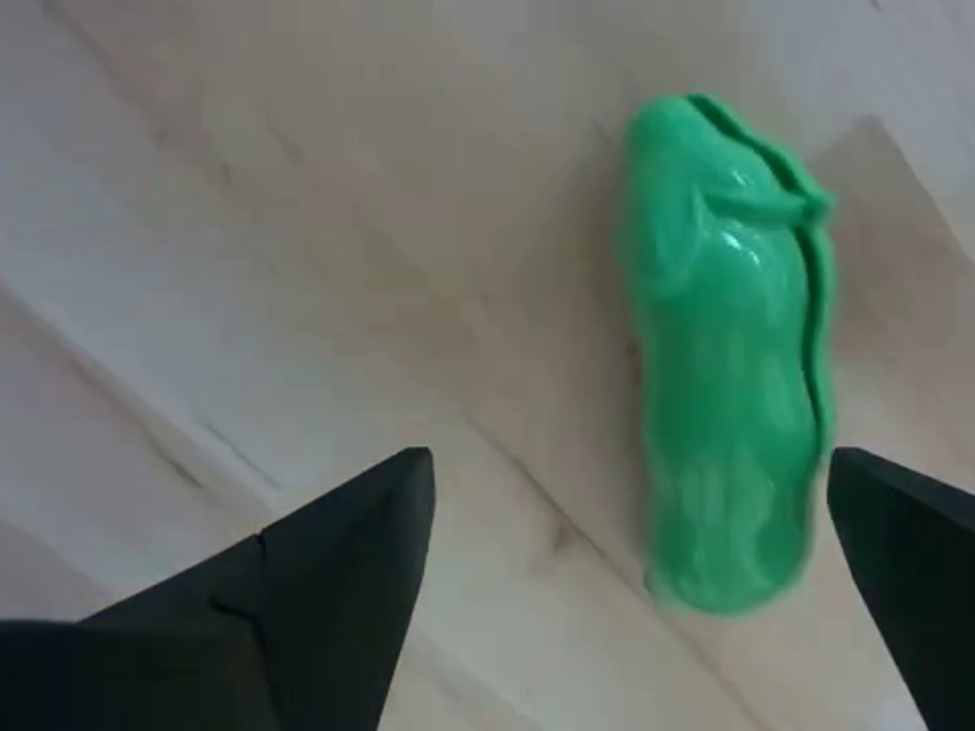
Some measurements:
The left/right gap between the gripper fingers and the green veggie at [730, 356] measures 10 millimetres to the right.
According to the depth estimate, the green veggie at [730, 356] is 94 millimetres from the camera.
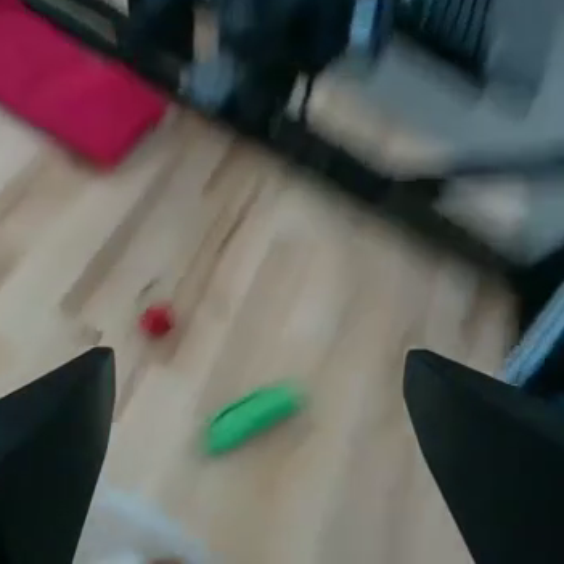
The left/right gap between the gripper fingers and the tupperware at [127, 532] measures 68 millimetres to the left.
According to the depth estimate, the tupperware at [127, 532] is 342 millimetres from the camera.
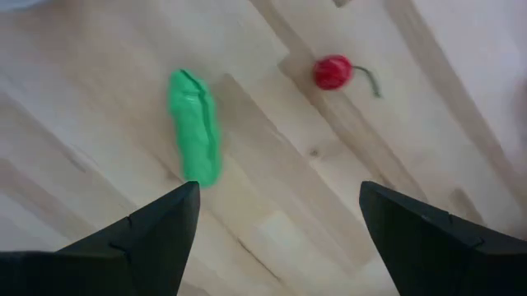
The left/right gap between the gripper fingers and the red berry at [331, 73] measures 38 millimetres to the right.
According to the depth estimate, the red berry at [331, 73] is 189 millimetres from the camera.
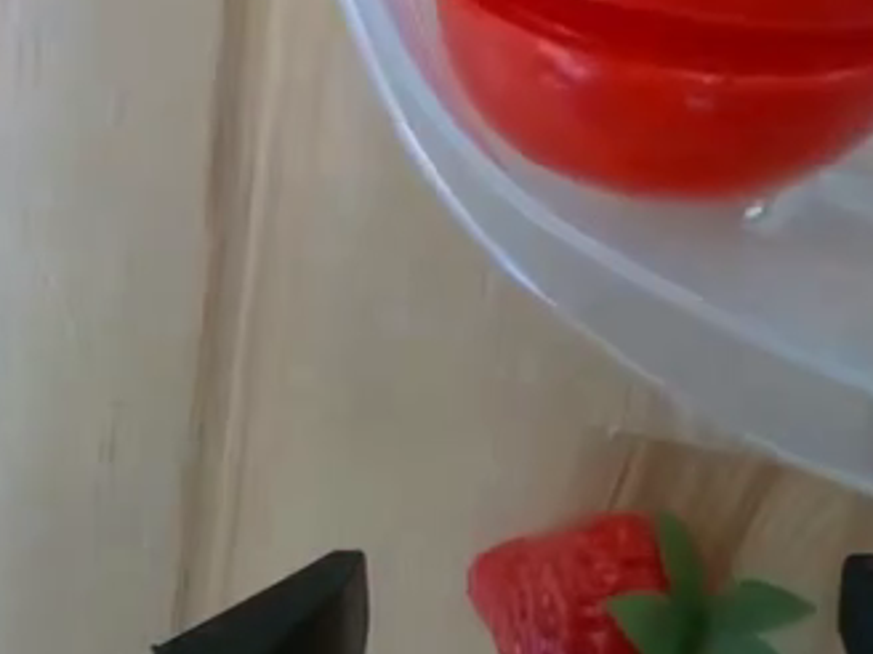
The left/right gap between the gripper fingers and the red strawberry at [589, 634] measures 1 millimetre to the left.
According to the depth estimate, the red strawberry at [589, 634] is 128 millimetres from the camera.
